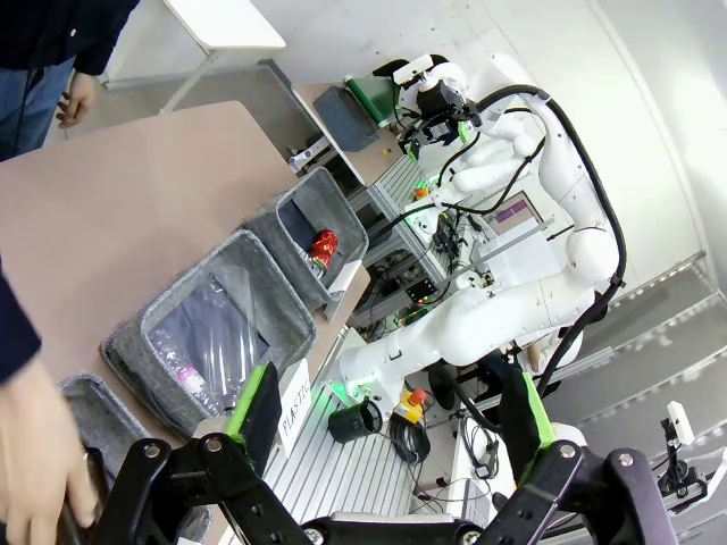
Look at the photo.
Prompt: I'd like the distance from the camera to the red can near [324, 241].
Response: Roughly 87.2 cm from the viewpoint.

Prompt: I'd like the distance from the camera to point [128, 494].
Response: Roughly 7.8 cm from the viewpoint.

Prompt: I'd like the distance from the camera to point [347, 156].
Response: Roughly 187.0 cm from the viewpoint.

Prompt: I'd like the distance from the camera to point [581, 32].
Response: Roughly 240.1 cm from the viewpoint.

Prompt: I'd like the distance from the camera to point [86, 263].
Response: Roughly 48.5 cm from the viewpoint.

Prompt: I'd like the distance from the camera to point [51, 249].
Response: Roughly 44.4 cm from the viewpoint.

